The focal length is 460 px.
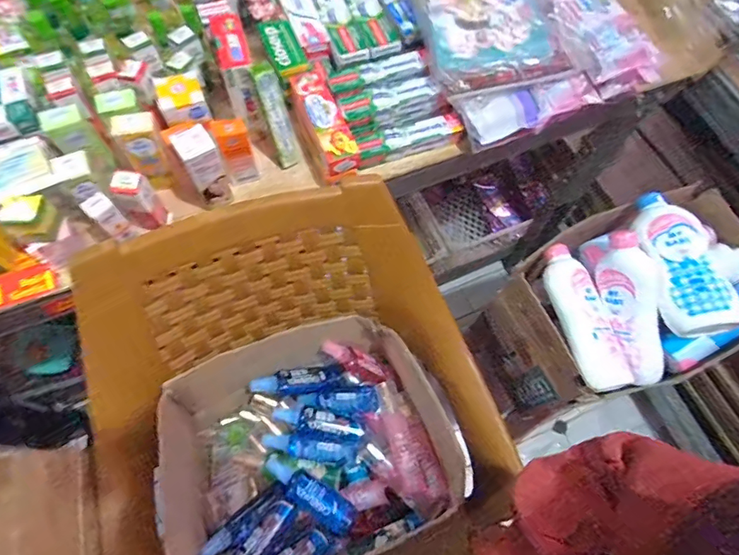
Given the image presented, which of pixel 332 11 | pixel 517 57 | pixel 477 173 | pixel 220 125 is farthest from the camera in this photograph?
pixel 477 173

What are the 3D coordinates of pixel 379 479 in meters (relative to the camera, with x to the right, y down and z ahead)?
(0.016, 0.306, 0.692)

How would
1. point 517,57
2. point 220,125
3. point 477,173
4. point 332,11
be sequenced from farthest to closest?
1. point 477,173
2. point 332,11
3. point 517,57
4. point 220,125

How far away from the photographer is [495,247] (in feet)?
4.32

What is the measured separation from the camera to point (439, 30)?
0.66 m

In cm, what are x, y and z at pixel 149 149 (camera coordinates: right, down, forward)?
(-27.2, -15.8, 56.6)

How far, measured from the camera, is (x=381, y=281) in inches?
28.57

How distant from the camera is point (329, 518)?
635 mm

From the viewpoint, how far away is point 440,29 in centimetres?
65.7

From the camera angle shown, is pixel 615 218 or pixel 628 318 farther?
pixel 615 218

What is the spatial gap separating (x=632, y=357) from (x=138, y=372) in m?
0.70

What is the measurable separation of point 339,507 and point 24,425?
805 millimetres

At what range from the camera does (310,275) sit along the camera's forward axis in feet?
2.32

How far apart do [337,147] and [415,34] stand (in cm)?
25.6

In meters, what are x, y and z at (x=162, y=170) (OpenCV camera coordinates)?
(-0.270, -0.140, 0.599)

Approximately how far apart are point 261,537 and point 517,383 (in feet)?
1.60

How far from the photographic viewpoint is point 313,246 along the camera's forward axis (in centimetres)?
67.7

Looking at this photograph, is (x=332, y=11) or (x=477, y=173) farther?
(x=477, y=173)

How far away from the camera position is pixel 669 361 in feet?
2.12

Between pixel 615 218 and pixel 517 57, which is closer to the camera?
pixel 517 57

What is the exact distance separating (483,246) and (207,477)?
944 mm

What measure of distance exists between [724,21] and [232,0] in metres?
0.80

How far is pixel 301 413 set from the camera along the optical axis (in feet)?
2.35
